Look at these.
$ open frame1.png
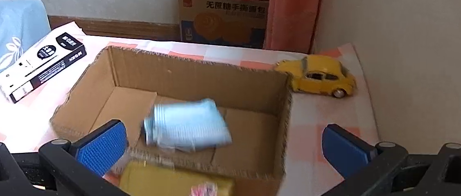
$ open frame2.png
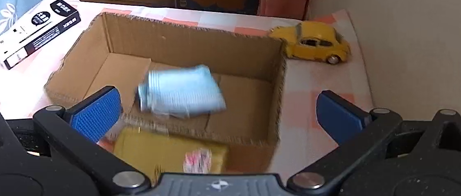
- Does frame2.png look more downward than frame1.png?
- yes
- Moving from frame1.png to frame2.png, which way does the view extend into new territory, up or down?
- down
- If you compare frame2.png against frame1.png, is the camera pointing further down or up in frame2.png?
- down
